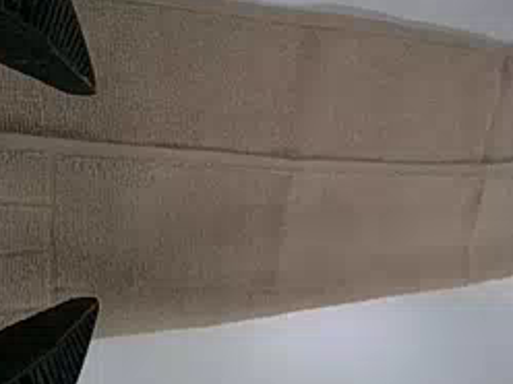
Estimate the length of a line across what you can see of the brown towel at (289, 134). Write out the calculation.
Physical size ≈ 21.6 cm
Endpoints: (276, 10), (309, 305)
Apparent size = √((309 - 276)² + (305 - 10)²) = 297 px
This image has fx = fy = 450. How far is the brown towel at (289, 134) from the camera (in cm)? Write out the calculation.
Distance = focal length · physical size / apparent size = 450 · 21.6 / 297 = 32.7 cm
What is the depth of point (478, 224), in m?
0.410
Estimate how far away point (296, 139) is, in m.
0.305
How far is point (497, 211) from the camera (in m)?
0.416
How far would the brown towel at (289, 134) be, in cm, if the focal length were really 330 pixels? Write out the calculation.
Distance = focal length · physical size / apparent size = 330 · 21.6 / 297 = 24.0 cm
